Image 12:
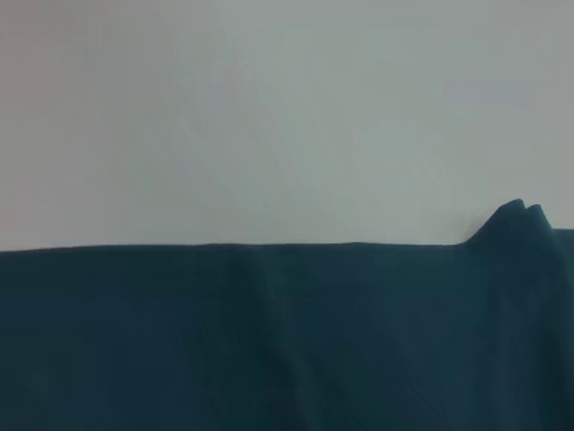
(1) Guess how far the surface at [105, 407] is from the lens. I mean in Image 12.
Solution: 12.5 in.
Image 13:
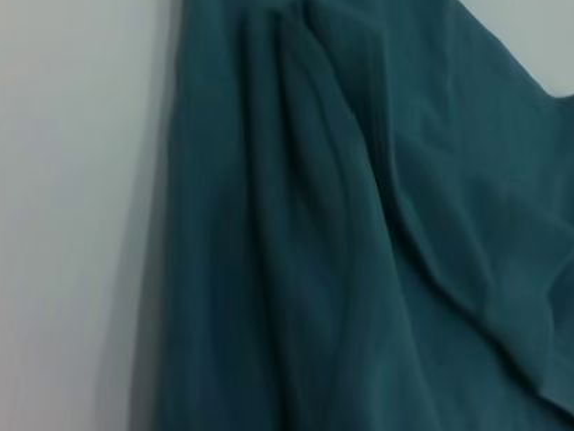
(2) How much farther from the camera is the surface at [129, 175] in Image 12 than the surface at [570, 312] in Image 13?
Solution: 2.6 in.
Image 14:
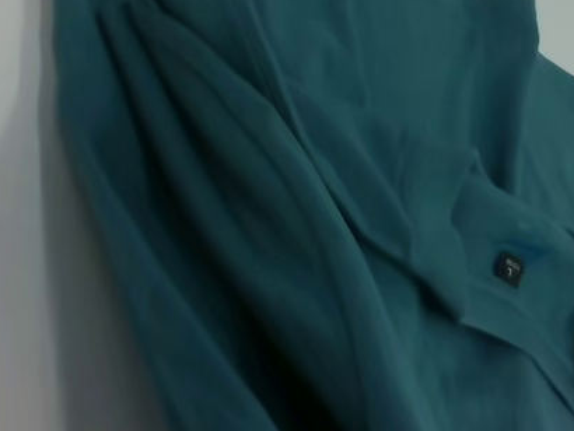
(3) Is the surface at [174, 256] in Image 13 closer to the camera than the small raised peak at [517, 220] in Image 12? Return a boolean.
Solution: True
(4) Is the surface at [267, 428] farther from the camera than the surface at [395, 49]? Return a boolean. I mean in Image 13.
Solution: False
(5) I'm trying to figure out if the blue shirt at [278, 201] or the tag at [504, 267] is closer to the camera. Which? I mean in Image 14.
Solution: The blue shirt.
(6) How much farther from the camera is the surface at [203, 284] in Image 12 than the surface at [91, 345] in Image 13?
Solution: 7.5 in.
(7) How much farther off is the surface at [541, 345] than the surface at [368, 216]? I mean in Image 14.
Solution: 2.1 in.
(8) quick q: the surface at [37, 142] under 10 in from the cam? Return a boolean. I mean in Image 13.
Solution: True
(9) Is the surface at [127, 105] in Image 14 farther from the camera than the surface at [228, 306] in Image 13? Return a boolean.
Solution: True
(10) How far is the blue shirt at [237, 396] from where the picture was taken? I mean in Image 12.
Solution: 13.5 in.
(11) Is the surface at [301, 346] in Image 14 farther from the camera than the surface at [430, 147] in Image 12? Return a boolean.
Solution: False
